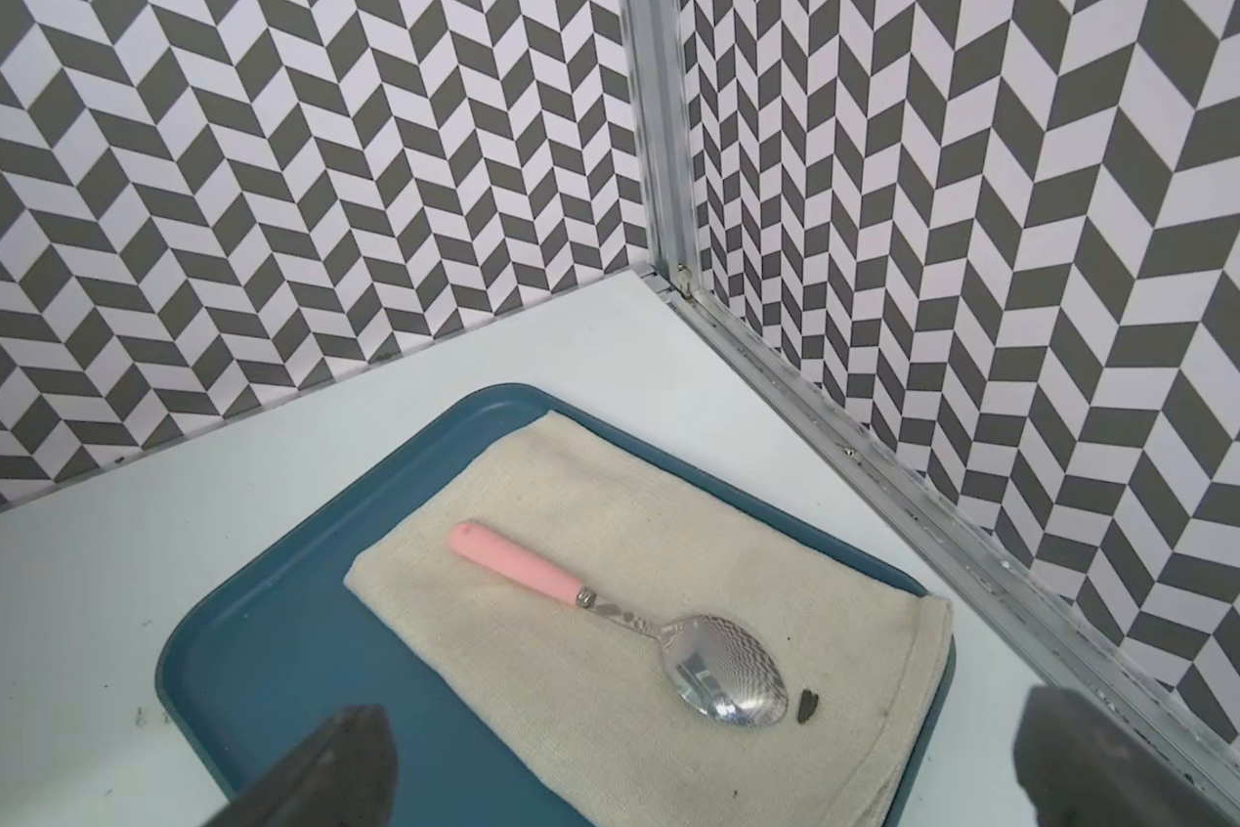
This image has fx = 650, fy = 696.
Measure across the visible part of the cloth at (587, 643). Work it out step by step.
True size ≈ 26.4 cm
Edges: (377, 541), (892, 791)
Apparent size = sqrt((892 - 377)^2 + (791 - 541)^2) = 572 px
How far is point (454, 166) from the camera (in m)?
0.48
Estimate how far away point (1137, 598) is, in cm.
32.1
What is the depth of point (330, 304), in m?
0.48
